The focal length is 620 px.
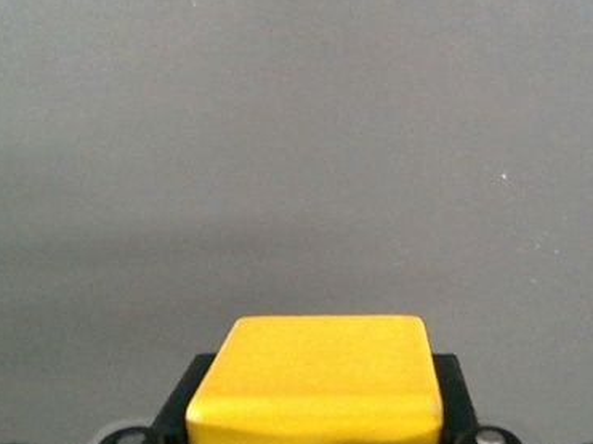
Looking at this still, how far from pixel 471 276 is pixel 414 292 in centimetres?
5.4

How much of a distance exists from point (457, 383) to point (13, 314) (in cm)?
57.2

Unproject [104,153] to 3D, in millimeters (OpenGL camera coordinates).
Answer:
(-168, 62, -562)

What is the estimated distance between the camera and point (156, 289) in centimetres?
59.6

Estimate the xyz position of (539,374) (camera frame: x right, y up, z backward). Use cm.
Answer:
(22.9, -14.4, -57.6)

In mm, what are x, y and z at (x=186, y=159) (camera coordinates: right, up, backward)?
(-96, 56, -555)

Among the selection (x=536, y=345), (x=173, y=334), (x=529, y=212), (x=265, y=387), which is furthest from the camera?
(x=173, y=334)

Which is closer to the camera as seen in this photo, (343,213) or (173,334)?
(343,213)

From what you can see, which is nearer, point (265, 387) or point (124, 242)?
point (265, 387)

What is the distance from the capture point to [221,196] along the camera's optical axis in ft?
1.841

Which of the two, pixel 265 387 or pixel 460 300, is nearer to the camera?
pixel 265 387

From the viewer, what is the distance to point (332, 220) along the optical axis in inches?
21.88

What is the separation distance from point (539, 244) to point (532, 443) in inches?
7.98

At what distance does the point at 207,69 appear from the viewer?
52.9 cm

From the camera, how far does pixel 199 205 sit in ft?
1.858

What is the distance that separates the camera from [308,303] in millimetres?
582

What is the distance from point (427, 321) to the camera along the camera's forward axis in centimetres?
57.4

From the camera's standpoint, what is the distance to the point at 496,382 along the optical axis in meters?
0.584

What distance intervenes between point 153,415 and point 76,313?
12.6 cm

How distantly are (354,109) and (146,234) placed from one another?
0.725ft

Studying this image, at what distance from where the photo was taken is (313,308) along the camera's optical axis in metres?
0.583

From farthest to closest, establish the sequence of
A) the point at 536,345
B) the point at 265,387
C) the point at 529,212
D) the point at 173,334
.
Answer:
the point at 173,334, the point at 536,345, the point at 529,212, the point at 265,387

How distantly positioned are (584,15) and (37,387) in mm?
610
